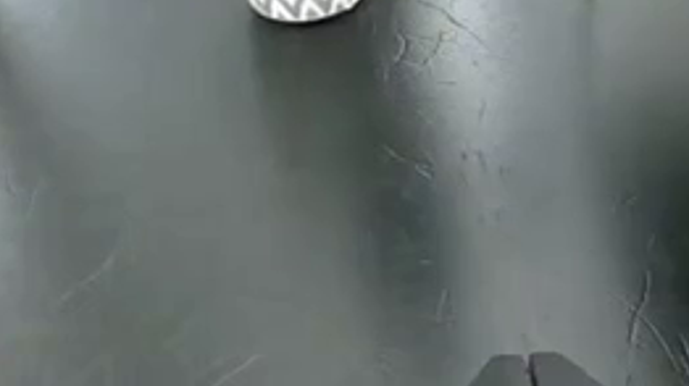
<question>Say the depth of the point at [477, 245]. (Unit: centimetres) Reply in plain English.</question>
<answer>The distance from the camera to the point at [477, 245] is 32.3 centimetres.</answer>
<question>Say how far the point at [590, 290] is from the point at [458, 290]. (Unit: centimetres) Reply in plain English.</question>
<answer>The real-world distance between the point at [590, 290] and the point at [458, 290] is approximately 4.8 centimetres.</answer>
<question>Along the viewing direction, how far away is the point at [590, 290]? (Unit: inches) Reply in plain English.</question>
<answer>In camera coordinates, the point at [590, 290] has a depth of 11.8 inches.</answer>
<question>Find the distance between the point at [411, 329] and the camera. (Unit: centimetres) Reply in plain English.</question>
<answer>In this image, the depth of the point at [411, 329] is roughly 29.9 centimetres.</answer>
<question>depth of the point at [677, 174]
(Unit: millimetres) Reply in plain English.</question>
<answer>From the viewpoint of this photo, the point at [677, 174] is 333 millimetres away.</answer>
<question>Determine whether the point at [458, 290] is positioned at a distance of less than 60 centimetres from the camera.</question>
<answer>Yep.</answer>
